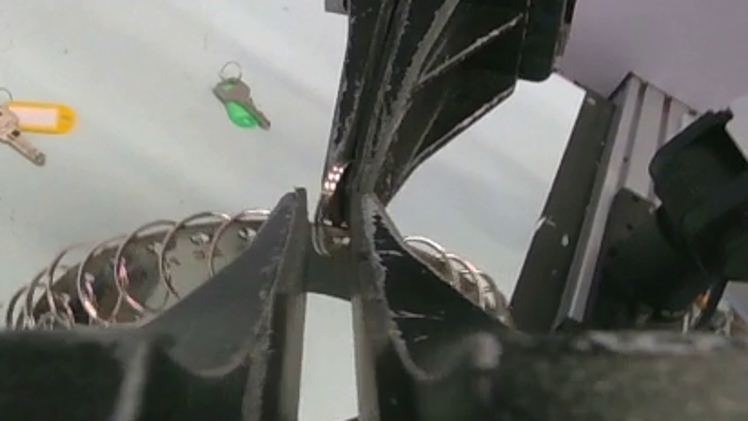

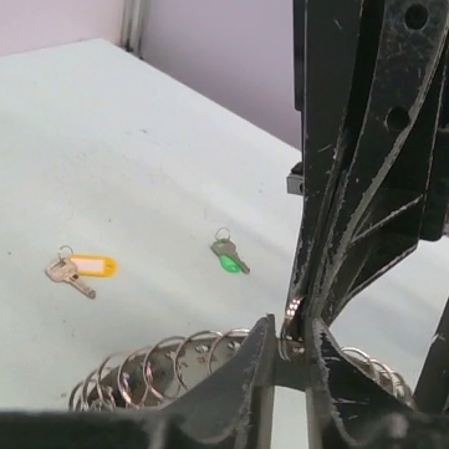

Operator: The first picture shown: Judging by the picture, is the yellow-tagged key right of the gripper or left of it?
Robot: left
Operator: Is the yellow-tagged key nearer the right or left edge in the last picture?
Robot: left
